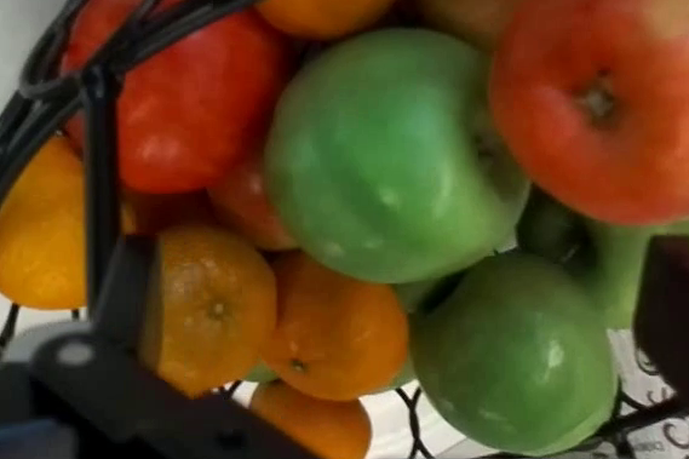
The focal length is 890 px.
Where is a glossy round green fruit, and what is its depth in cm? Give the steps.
Pixel: (397, 151)
Opposite edges: (347, 40), (430, 279)
Size in pixels = sqrt((430 - 347)^2 + (279 - 40)^2) = 253 px
Actual size: about 6.8 cm
Distance = focal length * actual size / size in pixels = 890 * 6.8 / 253 = 23.9 cm
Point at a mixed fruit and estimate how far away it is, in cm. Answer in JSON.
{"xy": [339, 330], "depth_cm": 30.0}
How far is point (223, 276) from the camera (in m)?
0.277
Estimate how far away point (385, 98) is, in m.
0.223
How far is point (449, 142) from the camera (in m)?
0.220
